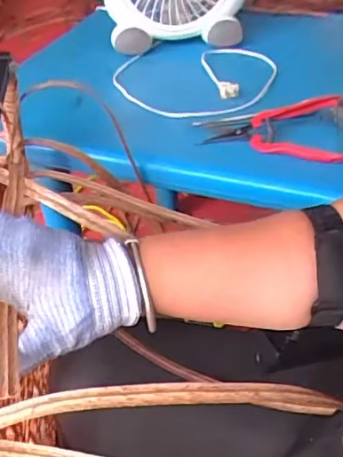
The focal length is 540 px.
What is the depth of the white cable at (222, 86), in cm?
82.5
